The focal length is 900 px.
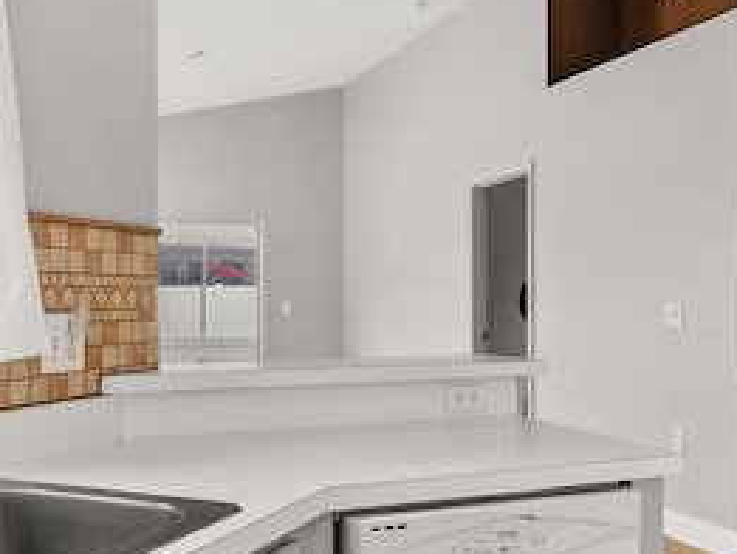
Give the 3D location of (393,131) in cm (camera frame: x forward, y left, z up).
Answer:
(788, -23, 125)

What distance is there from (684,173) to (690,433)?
4.01ft

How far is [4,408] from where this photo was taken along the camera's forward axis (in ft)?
5.43

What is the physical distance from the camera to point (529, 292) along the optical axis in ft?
18.8

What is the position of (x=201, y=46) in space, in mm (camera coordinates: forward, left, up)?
(6062, 1101, 1516)

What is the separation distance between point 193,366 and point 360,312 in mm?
6316

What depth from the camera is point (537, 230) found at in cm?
560

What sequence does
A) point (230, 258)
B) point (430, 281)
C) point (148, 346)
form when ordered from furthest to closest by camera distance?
1. point (230, 258)
2. point (430, 281)
3. point (148, 346)

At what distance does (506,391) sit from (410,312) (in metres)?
5.23

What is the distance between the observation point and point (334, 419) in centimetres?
206

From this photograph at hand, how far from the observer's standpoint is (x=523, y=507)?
1.53 metres

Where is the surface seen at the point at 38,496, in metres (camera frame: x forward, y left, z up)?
(1.40, 0.52, -0.34)

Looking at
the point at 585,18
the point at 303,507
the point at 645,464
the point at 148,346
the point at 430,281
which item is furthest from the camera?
the point at 430,281

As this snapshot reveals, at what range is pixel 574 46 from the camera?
17.5ft

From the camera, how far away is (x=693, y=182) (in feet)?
13.7

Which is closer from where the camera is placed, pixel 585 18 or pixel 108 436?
pixel 108 436

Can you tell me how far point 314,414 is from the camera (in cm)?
205

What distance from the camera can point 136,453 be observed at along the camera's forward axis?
174cm

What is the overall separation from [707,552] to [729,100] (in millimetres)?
2035

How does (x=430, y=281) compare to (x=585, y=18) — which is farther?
(x=430, y=281)

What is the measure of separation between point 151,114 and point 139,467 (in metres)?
0.87

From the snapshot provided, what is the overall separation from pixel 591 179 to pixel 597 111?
1.21 feet

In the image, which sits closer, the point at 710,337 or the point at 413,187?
the point at 710,337
